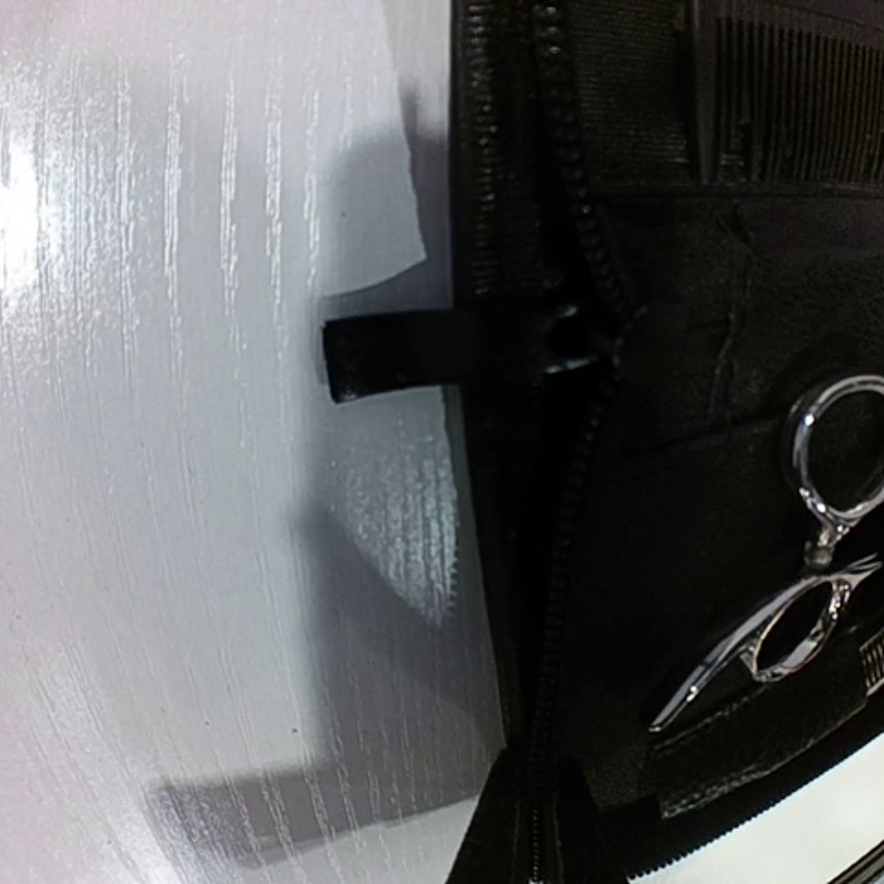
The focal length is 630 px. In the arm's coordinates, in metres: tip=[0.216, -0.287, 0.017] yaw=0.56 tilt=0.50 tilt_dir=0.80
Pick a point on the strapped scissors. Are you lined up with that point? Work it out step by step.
Strapped scissors: pixel (744, 643)
Where the gripper would land: (516, 765)
Offset right in the picture: about 0.034 m
Offset up in the picture: about 0.021 m
Picture right, in the arm's axes = (cos(yaw), sin(yaw)) = (cos(0.56), sin(0.56)) = (0.847, 0.531)
Picture up, in the arm's axes = (-sin(yaw), cos(yaw)) = (-0.531, 0.847)
Move = offset right * picture right + offset up * picture up = 0.034 * (0.847, 0.531) + 0.021 * (-0.531, 0.847) = (0.018, 0.036) m
New position = tip + move = (0.216, -0.287) + (0.018, 0.036) = (0.234, -0.251) m
Distance to move = sqrt(0.018^2 + 0.036^2) = 0.040 m
Lined up (within 0.02 m)? 0.040 >= 0.02, so no
